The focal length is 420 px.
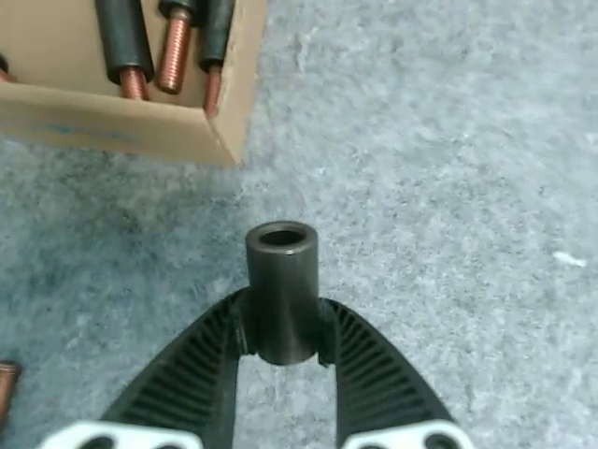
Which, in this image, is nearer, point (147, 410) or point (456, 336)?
point (147, 410)

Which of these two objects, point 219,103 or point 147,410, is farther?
point 219,103

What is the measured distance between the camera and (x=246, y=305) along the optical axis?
0.114 meters

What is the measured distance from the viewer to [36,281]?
0.559 feet

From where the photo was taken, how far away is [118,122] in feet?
0.435

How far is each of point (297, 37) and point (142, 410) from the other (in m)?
0.153

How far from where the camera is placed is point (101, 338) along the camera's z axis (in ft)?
0.545

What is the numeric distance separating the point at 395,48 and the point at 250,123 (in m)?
0.068

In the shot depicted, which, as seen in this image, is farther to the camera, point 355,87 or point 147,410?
point 355,87

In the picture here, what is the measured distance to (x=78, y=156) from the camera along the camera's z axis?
176 millimetres

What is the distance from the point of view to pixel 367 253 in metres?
0.168

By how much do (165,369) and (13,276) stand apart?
121mm

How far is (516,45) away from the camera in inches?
6.92

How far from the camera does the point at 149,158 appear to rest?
17.5cm

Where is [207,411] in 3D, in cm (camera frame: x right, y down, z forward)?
(-2.0, 3.6, 8.3)

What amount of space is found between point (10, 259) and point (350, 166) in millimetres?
144

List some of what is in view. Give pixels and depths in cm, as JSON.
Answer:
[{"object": "cardboard box", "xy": [121, 122], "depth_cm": 13.2}, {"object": "black sleeve", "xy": [283, 280], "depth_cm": 10.5}]

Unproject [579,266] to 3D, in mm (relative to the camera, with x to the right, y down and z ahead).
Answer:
(105, 16, 165)
